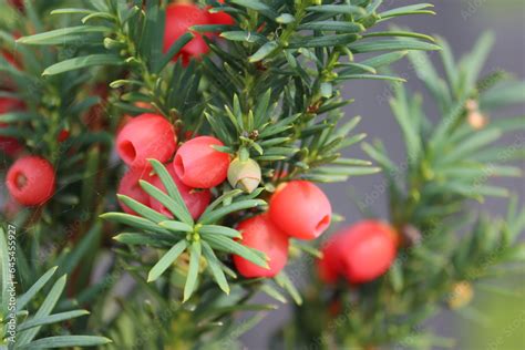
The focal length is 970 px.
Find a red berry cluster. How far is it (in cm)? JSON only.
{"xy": [212, 173], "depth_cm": 16.0}
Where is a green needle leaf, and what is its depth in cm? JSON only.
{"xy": [193, 270], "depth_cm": 15.3}
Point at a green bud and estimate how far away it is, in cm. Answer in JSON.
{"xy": [244, 174], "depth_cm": 15.6}
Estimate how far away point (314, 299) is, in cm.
23.4
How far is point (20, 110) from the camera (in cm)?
17.5
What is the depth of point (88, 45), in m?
0.168
